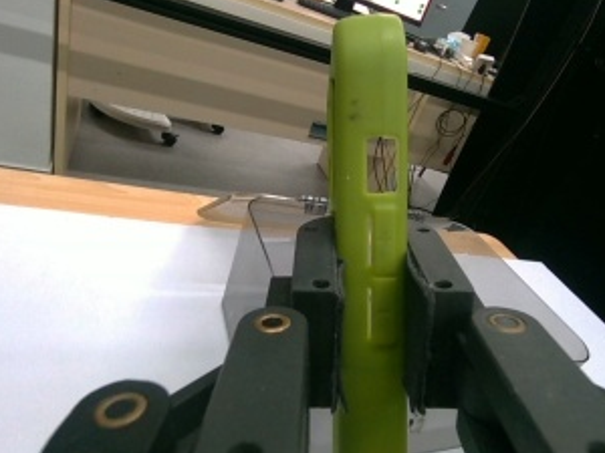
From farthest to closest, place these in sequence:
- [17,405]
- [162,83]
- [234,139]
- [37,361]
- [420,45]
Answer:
[234,139], [420,45], [162,83], [37,361], [17,405]

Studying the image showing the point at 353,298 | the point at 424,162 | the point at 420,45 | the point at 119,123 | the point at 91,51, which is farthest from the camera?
the point at 119,123

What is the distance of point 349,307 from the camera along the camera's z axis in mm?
91

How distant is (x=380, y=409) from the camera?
0.303ft

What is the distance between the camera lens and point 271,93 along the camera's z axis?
149.2 centimetres

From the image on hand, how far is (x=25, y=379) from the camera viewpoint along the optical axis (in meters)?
0.27

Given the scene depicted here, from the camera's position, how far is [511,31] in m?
1.78

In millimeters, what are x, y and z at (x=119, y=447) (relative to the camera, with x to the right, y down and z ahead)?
(-21, 26, 51)

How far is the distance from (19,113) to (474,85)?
4.958 feet

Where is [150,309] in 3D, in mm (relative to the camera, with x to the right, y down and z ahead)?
(-117, 64, 342)

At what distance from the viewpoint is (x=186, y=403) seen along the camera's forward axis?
0.215 ft

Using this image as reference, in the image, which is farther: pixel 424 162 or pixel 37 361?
pixel 424 162

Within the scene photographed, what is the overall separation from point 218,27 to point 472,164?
0.97 m

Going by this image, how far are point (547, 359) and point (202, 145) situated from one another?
2153 mm

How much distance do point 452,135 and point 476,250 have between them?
1.47 meters

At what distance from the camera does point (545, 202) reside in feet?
4.98

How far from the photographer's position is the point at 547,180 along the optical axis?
4.919ft

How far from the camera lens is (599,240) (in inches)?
52.26

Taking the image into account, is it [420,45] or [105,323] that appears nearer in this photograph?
[105,323]

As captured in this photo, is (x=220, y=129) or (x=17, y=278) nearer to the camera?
(x=17, y=278)

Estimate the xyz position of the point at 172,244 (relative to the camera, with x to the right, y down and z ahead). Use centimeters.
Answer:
(-12.1, 1.7, 41.5)

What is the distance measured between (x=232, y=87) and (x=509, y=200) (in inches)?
40.67

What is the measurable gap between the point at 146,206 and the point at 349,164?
0.44 m
